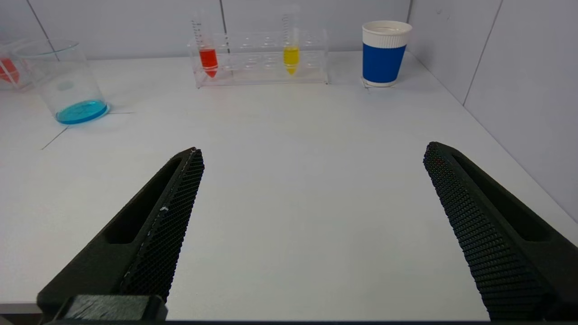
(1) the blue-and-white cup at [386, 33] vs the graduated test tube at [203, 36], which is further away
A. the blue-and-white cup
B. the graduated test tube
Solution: B
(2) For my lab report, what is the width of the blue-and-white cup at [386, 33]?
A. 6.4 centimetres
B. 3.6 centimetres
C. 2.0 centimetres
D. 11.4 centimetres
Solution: A
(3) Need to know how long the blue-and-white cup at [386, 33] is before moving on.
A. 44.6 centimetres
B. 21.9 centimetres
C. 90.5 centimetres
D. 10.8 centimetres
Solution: D
